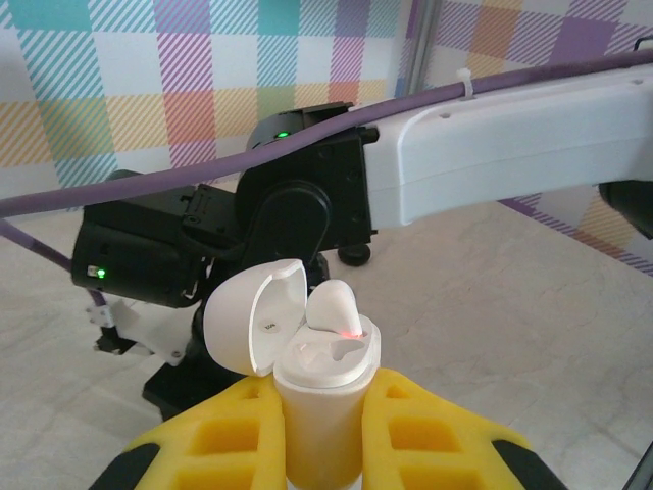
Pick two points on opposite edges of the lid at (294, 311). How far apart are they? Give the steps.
True span ~ 3.7 cm
Edges: (204, 335), (353, 297)
Span in pixels = sqrt((353 - 204)**2 + (335 - 297)**2) = 154 px
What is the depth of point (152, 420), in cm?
35.5
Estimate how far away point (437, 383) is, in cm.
42.2
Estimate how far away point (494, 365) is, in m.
0.45
